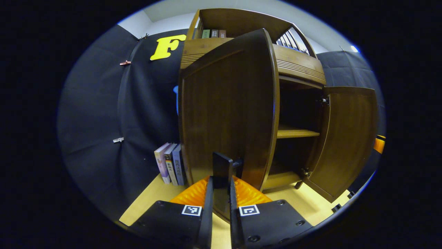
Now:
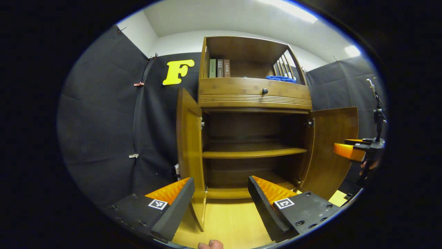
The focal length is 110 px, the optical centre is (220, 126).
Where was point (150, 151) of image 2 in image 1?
[135, 134]
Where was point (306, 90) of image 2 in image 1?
[318, 63]
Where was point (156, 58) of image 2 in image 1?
[146, 37]
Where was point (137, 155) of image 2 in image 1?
[122, 139]
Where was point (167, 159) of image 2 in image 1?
[154, 141]
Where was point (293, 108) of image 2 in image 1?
[305, 78]
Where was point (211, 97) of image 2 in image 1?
[197, 57]
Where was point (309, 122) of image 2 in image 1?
[323, 99]
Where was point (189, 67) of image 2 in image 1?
[180, 41]
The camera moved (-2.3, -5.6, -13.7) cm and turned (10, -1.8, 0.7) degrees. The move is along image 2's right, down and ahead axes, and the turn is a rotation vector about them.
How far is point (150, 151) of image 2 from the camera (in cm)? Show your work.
In image 1: (135, 134)
Lens distortion: too large to triangulate
Depth by eye ≈ 86.7 cm
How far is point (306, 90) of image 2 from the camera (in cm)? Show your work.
In image 1: (318, 63)
Lens distortion: too large to triangulate
Depth by eye ≈ 43.1 cm
